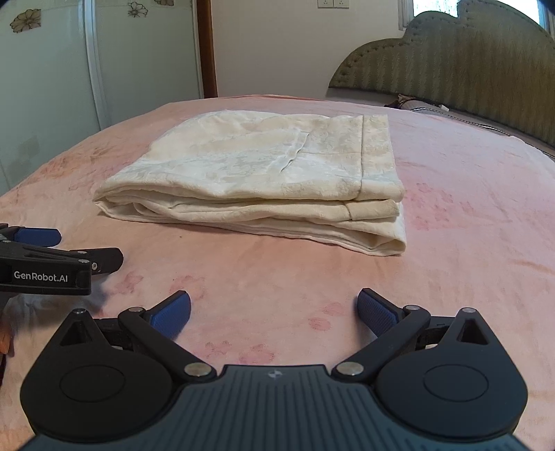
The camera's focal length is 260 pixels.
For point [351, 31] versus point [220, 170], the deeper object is point [351, 31].
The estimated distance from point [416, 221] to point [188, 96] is 151 cm.
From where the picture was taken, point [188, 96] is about 134 cm away.
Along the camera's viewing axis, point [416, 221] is 20 cm out.
